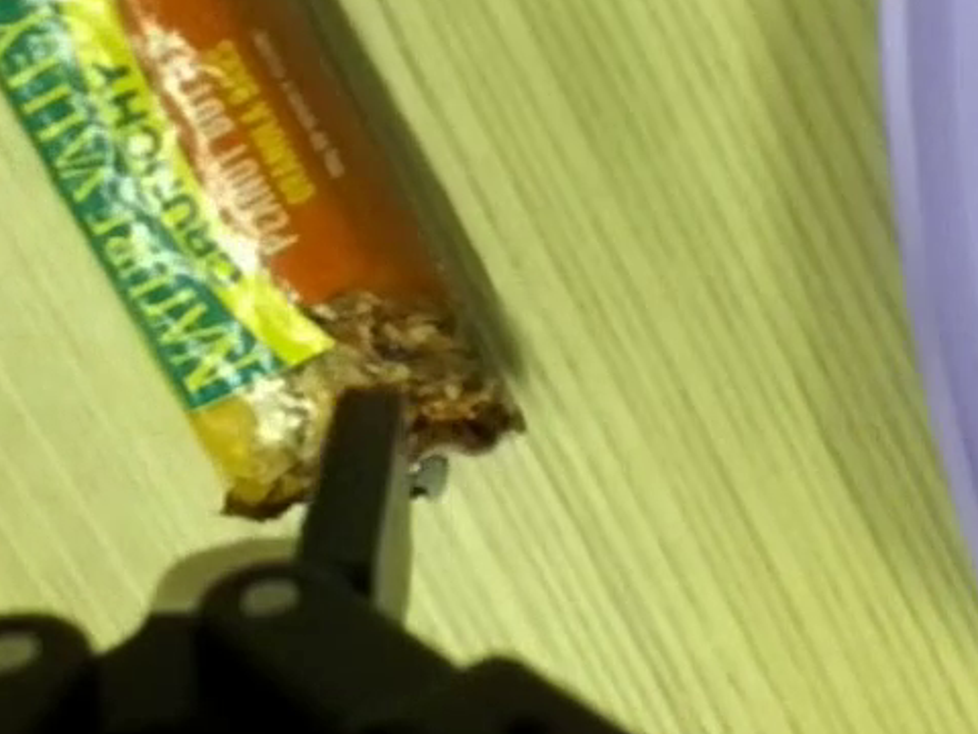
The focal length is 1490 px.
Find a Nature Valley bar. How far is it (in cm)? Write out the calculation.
Location: (159, 86)
Opposite edges: (51, 181), (312, 43)
Size in the image = √((312 − 51)² + (181 − 43)²) = 295 px
Real size ≈ 4.2 cm
Depth = focal length × real size ÷ size in the image = 1490 × 4.2 ÷ 295 = 21.2 cm
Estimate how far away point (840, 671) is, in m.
0.252
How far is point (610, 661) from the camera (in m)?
0.253
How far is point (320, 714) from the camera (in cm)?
9.8
